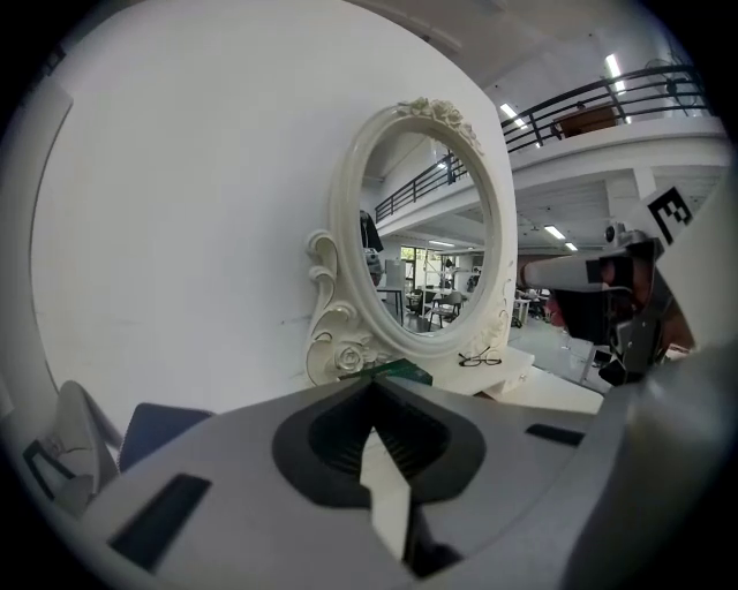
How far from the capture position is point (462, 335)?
18.20 inches

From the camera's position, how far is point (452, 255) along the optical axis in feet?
12.205

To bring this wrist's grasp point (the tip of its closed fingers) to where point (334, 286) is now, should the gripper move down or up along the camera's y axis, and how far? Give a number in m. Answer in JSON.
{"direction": "up", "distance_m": 0.068}

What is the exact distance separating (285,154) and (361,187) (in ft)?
0.526

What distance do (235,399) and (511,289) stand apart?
2.857ft

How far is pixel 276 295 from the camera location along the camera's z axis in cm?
29.7

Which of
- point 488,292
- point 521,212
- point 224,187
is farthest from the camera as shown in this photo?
point 521,212

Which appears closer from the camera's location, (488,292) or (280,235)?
(280,235)

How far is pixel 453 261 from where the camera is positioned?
3750 mm

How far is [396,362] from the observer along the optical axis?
1.241 feet

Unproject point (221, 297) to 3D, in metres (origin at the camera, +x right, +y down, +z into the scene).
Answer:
(-0.266, 0.007, 0.261)

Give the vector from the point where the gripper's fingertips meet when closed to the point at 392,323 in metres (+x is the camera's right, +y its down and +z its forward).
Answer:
(0.042, 0.008, 0.251)

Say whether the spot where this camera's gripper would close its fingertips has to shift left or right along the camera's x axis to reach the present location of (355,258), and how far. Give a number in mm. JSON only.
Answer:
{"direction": "left", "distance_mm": 32}

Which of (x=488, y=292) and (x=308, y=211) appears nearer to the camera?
(x=308, y=211)

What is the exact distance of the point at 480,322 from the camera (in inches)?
18.58

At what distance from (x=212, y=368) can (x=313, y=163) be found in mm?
454

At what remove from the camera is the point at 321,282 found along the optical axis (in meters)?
0.306

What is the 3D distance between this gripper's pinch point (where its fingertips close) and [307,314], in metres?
0.245

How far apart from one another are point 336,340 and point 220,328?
0.226 meters

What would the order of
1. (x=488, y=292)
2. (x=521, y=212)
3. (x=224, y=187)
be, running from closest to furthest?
(x=224, y=187) → (x=488, y=292) → (x=521, y=212)

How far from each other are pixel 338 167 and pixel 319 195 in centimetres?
6.4

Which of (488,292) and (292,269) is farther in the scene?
(488,292)

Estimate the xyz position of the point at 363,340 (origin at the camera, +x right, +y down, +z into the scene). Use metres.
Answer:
(-0.011, 0.096, 0.354)

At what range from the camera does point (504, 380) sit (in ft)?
1.307

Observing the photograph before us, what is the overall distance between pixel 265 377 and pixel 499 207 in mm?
775

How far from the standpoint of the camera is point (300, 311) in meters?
0.316

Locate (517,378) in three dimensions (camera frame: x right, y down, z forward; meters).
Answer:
(0.464, 0.265, 0.418)
